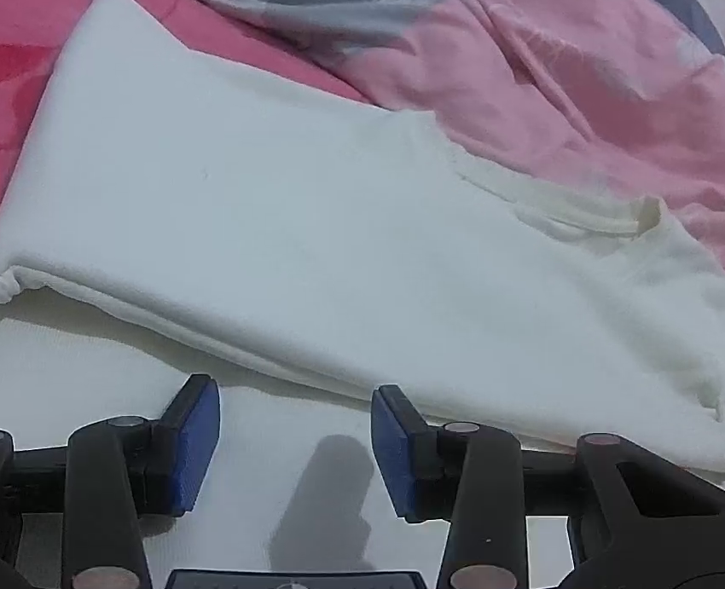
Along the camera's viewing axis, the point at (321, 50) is fifteen inches out.
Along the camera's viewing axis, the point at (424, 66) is fifteen inches out.
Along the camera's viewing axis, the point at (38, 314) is six inches out.
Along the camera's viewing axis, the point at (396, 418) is five inches out.
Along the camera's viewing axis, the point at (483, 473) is four inches out.
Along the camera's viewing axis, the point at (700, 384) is twelve inches out.
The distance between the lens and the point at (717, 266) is seventeen inches.
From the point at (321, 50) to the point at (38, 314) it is twelve inches.
